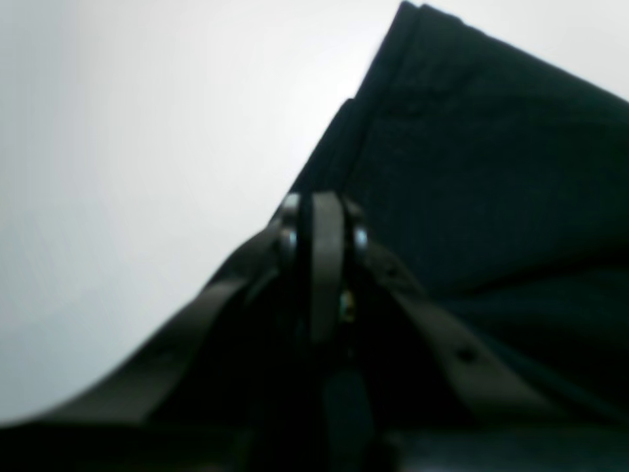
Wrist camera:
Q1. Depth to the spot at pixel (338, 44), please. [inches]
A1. 6.5

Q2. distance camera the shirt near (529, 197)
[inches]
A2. 6.0

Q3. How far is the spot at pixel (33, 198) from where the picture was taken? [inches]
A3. 5.9

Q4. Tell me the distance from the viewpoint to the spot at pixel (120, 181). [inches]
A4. 6.0

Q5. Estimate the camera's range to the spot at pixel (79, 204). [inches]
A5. 5.9

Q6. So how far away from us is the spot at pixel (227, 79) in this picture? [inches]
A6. 6.3

